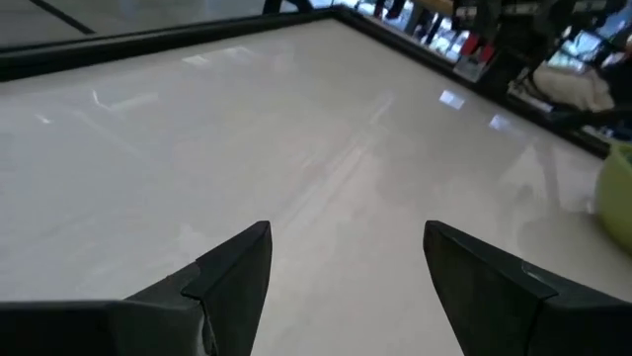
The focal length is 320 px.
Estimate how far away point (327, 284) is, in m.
0.22
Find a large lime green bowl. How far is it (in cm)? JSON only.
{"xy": [615, 177], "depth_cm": 38.0}
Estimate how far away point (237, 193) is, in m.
0.26
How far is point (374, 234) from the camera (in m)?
0.28
